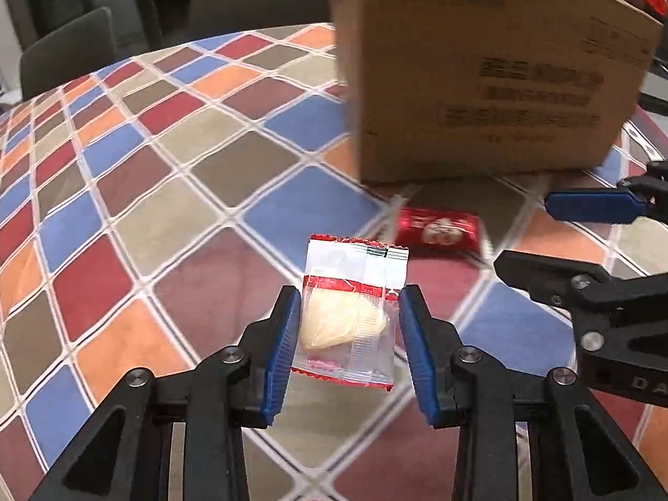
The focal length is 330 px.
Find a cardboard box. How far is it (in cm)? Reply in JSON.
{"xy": [474, 63], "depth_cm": 15.1}
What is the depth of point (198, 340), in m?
0.153
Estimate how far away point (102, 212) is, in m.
0.213
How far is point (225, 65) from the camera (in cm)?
36.8
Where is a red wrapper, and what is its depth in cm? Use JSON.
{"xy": [445, 230], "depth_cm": 17.7}
